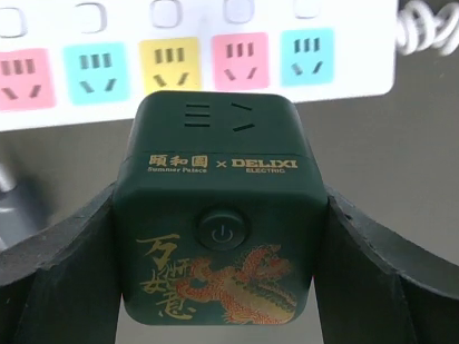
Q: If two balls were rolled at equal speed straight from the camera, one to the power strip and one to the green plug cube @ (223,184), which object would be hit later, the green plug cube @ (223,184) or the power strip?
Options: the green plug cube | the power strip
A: the power strip
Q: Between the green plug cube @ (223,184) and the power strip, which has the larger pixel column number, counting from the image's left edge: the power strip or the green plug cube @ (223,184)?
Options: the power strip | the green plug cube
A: the green plug cube
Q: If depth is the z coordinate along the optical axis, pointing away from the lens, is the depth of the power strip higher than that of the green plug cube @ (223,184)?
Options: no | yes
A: yes
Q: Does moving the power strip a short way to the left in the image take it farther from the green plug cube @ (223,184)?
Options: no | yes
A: yes
